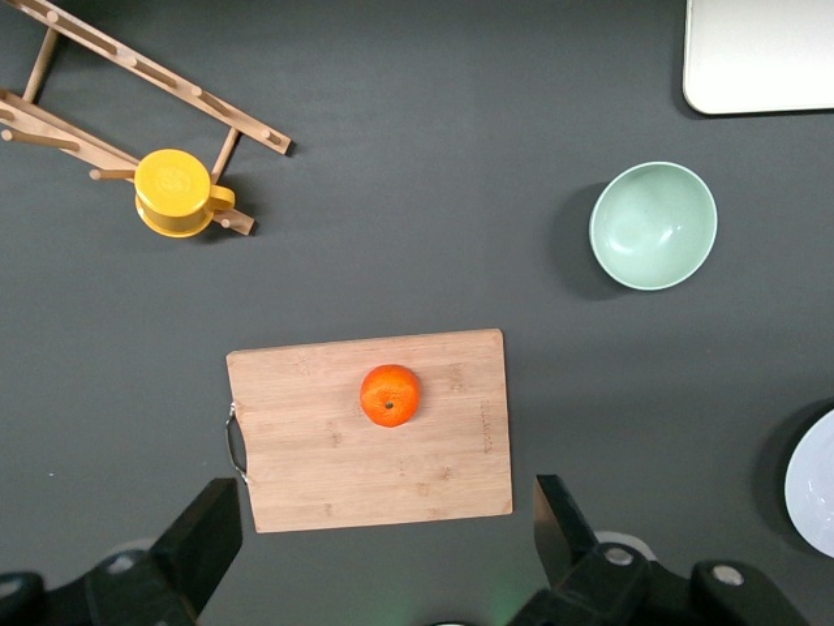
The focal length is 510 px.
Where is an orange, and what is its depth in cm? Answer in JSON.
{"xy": [388, 394], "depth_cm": 56.2}
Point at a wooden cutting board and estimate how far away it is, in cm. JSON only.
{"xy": [326, 468], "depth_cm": 63.4}
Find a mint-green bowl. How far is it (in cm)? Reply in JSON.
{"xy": [656, 215], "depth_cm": 57.6}
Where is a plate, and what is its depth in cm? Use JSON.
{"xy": [809, 479], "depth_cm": 62.7}
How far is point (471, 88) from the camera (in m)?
0.566
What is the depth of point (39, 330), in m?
0.617
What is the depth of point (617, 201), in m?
0.573
